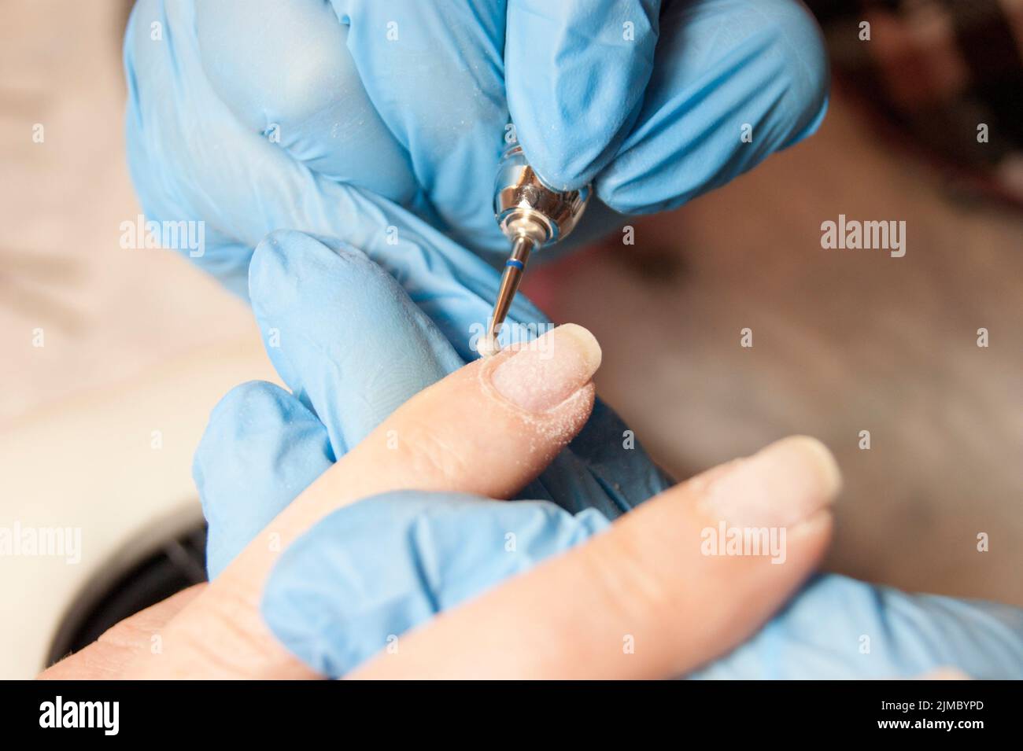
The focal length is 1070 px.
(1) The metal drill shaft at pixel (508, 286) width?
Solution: 0.2 centimeters
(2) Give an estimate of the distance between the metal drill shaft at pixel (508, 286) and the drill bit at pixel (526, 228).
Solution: 0.9 centimeters
